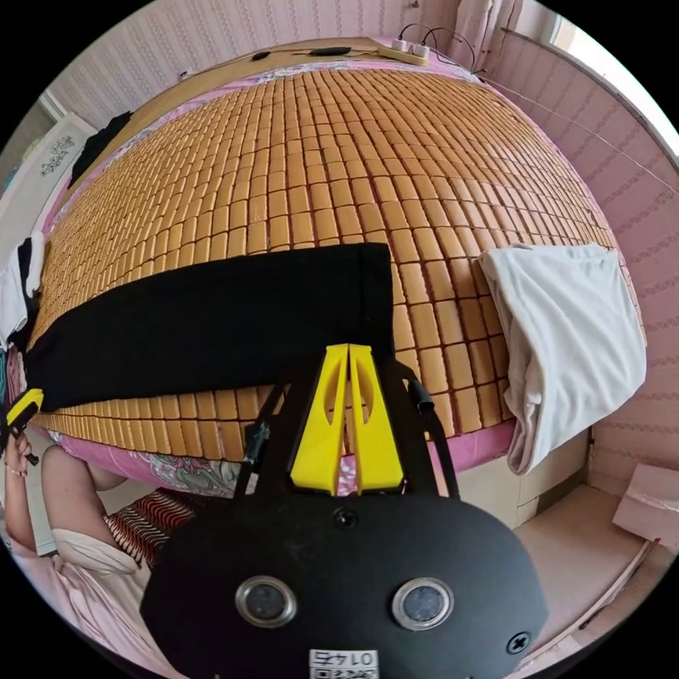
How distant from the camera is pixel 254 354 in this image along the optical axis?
0.18m

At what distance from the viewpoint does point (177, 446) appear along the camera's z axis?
174 millimetres

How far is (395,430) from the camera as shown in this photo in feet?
0.23

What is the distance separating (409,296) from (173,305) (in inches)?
9.14

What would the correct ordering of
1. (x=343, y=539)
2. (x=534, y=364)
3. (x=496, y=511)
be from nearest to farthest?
(x=343, y=539) → (x=534, y=364) → (x=496, y=511)

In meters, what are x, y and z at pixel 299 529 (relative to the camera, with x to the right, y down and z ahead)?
(-0.010, 0.044, 0.039)

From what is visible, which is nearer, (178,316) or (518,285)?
(518,285)

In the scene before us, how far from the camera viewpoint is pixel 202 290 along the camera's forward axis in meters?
0.19

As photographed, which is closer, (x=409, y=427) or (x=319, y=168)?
(x=409, y=427)

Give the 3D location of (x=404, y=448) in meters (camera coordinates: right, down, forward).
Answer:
(0.021, 0.035, 0.063)

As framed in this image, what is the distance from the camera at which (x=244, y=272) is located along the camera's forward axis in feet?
0.62

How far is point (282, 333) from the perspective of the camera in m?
0.18

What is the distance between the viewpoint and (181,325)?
0.18 meters

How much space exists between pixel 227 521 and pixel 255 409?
14.4 centimetres

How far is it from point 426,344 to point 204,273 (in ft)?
0.72

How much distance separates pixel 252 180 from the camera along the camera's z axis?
217 millimetres

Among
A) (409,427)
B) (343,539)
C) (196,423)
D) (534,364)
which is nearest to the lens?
(343,539)

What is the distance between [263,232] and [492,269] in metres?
0.21

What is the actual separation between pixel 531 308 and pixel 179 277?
332 mm

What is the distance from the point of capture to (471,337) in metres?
0.17

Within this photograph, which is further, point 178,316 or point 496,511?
point 496,511

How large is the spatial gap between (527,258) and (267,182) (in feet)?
0.93

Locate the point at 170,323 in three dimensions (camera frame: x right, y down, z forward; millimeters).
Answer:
(-173, -18, 186)
